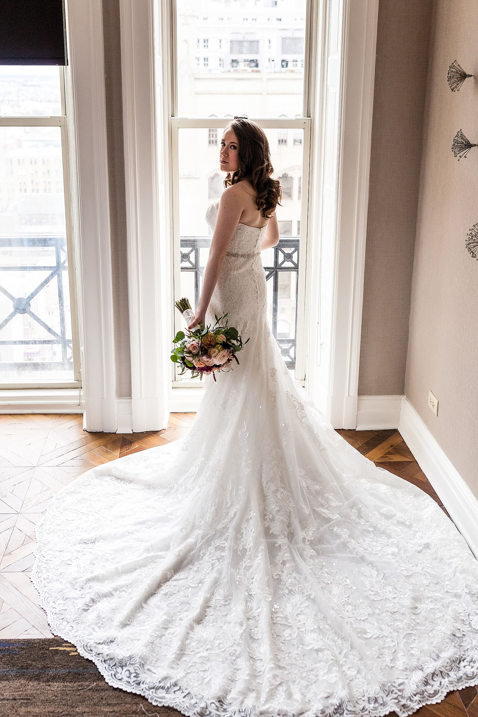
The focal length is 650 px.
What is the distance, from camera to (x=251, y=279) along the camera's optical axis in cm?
304

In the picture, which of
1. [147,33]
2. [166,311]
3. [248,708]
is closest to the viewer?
[248,708]

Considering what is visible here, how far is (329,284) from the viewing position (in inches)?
162

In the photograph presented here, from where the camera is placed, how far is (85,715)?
6.66 feet

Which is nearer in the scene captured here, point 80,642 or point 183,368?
point 80,642

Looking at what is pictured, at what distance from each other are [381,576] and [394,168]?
95.0 inches

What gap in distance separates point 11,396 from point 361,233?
2.61 meters

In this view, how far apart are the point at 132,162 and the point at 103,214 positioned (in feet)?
1.14

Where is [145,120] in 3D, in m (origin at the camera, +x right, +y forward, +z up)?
(-0.54, 3.75, 1.37)

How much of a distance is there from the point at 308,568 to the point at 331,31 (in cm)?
315

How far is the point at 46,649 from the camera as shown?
7.55ft

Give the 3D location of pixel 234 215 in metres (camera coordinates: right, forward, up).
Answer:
(-0.02, 2.84, 0.62)

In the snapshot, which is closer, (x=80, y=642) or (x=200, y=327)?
(x=80, y=642)

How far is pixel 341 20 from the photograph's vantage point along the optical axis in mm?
3709

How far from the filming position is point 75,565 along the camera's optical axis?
2732 millimetres

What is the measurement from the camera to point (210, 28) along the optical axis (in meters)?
4.15

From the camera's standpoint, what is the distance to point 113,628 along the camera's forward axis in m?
2.35

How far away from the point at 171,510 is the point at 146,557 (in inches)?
13.9

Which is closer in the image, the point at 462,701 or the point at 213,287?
the point at 462,701

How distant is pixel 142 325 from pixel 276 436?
144 cm

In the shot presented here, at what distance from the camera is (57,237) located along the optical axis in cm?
446

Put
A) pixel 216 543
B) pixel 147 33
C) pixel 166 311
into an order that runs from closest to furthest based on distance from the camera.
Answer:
pixel 216 543
pixel 147 33
pixel 166 311

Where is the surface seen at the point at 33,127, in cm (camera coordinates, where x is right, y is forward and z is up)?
(-134, 427, 152)
